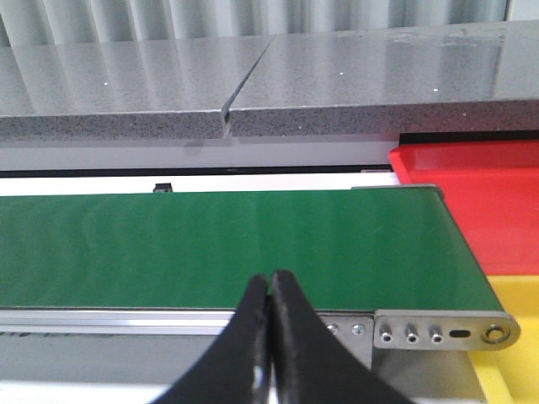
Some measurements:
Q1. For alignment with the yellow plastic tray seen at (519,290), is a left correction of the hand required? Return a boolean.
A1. False

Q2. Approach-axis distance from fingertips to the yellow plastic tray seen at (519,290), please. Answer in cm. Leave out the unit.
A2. 17.5

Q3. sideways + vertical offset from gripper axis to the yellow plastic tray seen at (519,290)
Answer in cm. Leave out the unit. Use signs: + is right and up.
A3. [18.7, -11.1]

